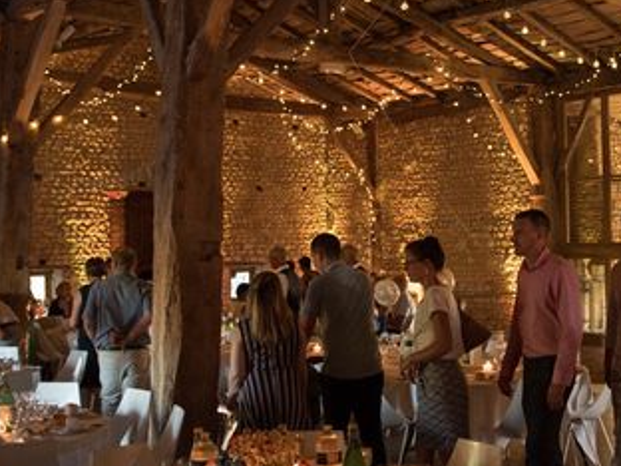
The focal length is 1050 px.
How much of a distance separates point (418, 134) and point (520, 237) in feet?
40.4

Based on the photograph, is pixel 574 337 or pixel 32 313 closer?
pixel 574 337

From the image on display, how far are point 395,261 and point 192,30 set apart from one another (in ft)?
38.0

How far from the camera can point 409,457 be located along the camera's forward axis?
7.94m

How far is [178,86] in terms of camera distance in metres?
6.48

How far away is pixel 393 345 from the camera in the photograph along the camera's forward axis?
9256 millimetres

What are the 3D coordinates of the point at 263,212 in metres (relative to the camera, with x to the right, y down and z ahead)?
(-0.76, -0.35, 17.72)

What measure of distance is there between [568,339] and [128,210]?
1218 cm

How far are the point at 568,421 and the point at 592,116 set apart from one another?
8.91m

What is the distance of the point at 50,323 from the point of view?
1152 centimetres

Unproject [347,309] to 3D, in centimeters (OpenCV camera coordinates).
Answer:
(20, 41, 566)

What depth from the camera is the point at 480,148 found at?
53.3 feet

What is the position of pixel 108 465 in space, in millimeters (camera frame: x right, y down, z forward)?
(-842, 975, 4582)

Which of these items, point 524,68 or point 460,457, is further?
point 524,68

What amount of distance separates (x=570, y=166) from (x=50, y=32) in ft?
26.1

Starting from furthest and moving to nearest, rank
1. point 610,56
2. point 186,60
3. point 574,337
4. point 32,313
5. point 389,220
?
point 389,220 > point 610,56 > point 32,313 > point 186,60 > point 574,337

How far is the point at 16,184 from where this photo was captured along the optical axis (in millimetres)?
11231

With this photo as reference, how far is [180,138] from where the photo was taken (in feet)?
20.9

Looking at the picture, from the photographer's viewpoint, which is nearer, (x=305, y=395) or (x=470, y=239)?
(x=305, y=395)

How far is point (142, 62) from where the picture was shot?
1636 cm

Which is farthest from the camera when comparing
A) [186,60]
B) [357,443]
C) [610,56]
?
[610,56]

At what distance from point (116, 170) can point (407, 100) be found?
15.7 ft

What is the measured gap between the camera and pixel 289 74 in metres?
17.5
